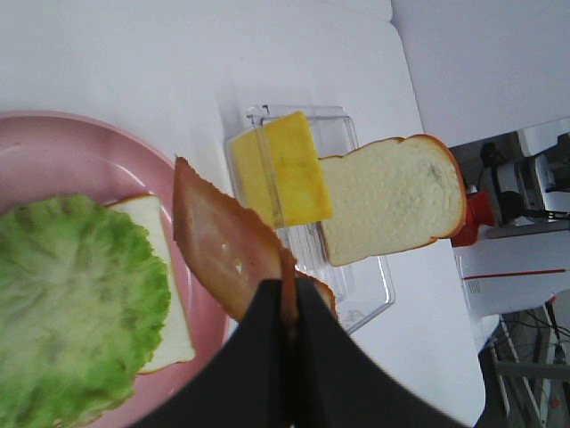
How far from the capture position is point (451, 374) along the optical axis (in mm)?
596

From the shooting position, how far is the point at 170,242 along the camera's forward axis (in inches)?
11.46

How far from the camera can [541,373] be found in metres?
2.555

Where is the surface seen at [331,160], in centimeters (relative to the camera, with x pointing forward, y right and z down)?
(41.9, 4.6, -3.3)

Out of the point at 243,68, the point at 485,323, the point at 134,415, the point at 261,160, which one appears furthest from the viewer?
the point at 485,323

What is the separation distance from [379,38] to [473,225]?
1.426m

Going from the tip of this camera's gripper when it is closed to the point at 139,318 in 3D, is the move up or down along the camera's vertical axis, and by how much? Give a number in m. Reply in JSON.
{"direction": "down", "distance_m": 0.039}

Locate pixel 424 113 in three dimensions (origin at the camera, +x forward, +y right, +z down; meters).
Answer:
(0.678, 0.216, -0.124)

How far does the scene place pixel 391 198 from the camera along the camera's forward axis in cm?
39.2

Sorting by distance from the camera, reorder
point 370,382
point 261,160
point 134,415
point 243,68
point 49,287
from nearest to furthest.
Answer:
1. point 370,382
2. point 49,287
3. point 134,415
4. point 261,160
5. point 243,68

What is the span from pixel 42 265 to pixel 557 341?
158.06 inches

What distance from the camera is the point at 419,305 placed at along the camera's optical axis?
0.569 m

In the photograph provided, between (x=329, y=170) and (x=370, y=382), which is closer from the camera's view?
(x=370, y=382)

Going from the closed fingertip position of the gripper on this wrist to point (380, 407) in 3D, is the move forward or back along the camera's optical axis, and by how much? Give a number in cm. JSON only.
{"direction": "back", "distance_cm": 5.7}

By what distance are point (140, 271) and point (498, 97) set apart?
1.780 feet

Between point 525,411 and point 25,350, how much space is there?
11.239ft

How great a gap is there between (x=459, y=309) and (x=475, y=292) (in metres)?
1.331

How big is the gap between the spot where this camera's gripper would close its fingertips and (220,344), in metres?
0.186

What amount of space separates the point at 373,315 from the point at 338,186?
4.73 inches

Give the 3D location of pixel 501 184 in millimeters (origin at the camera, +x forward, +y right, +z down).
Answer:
(2800, 1379, -65)

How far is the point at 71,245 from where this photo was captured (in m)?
0.236

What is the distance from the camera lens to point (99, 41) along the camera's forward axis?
30.4 centimetres

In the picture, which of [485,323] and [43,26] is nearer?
[43,26]

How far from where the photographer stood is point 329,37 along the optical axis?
0.530 m

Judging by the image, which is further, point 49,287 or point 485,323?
point 485,323

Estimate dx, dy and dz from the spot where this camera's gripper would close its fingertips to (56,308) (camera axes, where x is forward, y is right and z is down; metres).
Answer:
(0.103, -0.115, 0.026)

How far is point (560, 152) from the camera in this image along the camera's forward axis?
11.183ft
